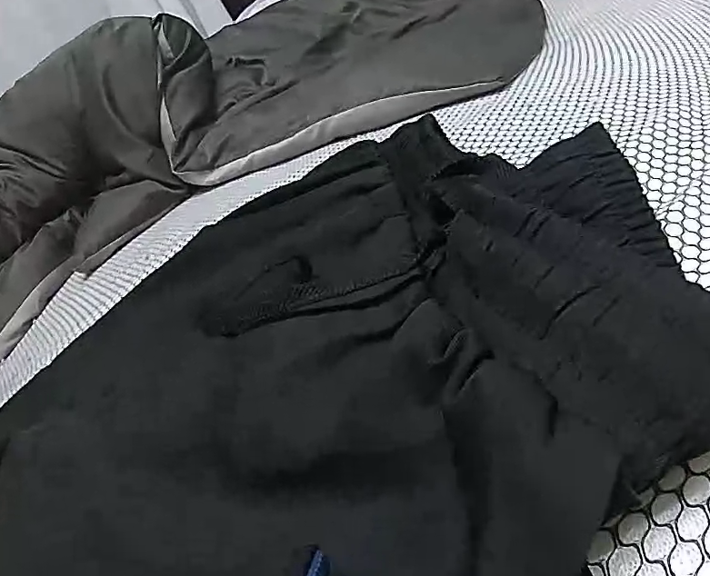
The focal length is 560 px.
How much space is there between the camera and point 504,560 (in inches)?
4.04

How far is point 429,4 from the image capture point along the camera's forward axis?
704 millimetres

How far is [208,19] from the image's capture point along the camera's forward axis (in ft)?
4.81

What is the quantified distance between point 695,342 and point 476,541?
71mm

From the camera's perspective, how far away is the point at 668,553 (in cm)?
10.0

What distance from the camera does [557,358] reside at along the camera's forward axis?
13.6 centimetres

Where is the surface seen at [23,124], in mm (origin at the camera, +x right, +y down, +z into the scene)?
(-482, -264, 695)

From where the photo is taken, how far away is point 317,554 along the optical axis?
0.11 meters

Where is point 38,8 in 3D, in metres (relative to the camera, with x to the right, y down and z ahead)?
(-1.110, -1.039, 1.567)

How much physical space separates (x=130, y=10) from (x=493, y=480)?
76.60 inches

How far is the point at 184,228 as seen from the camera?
53.8 centimetres

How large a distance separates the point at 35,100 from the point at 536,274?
2.632 ft

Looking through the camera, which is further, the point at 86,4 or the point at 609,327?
the point at 86,4

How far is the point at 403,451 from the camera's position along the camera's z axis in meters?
0.14

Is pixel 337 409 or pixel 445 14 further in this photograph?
pixel 445 14

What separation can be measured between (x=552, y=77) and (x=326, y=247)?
25.2 cm
